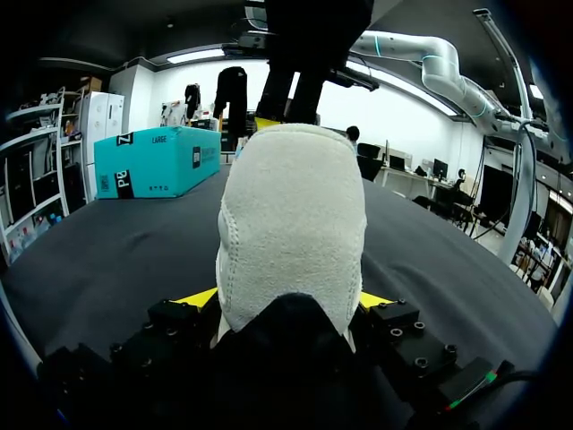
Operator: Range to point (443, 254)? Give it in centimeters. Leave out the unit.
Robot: 22
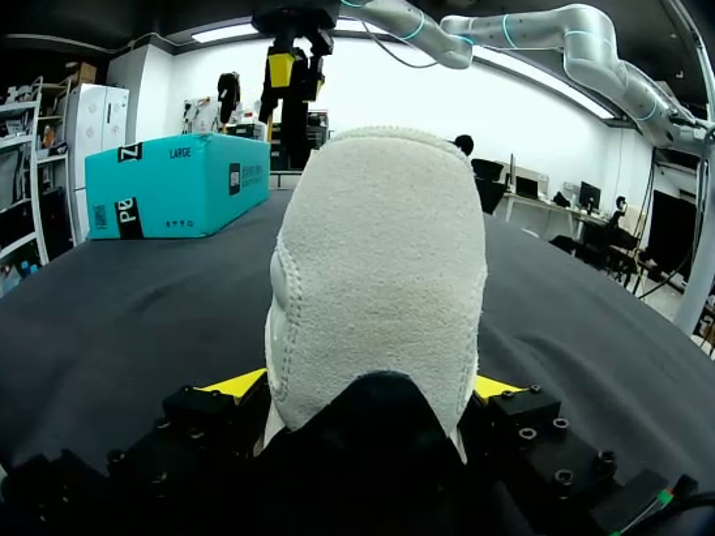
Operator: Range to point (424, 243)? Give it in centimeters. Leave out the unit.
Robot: 6
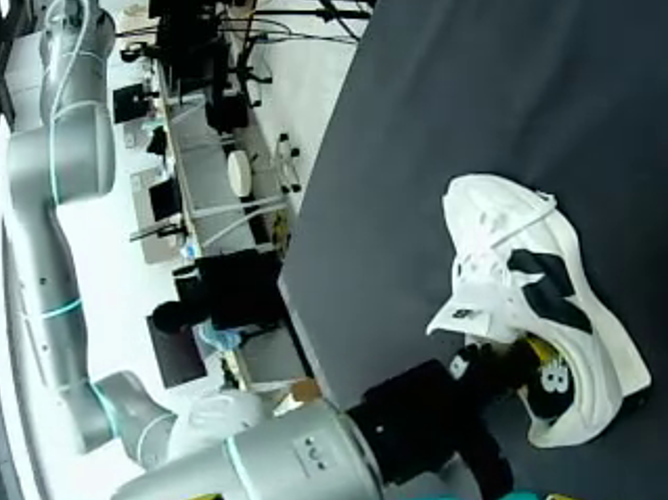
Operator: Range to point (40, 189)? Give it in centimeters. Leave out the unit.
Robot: 51
